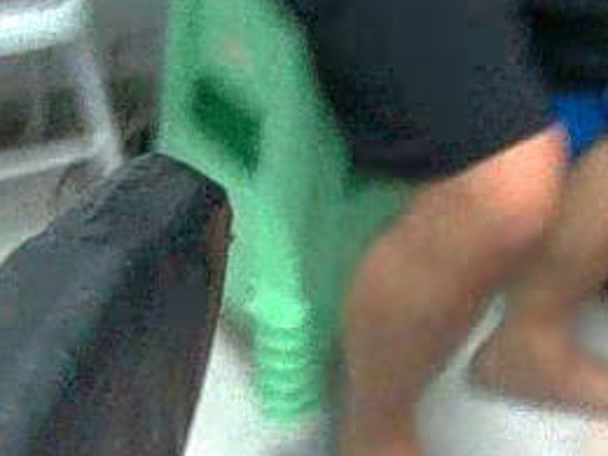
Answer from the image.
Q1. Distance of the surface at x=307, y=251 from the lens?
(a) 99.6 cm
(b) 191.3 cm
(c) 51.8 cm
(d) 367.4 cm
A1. a

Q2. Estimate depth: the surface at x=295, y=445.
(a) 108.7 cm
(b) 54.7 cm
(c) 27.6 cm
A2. a

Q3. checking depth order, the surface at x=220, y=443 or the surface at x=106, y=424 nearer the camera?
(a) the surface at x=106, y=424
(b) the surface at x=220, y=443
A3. a

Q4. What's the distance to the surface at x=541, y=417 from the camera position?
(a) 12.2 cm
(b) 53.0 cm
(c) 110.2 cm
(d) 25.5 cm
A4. c

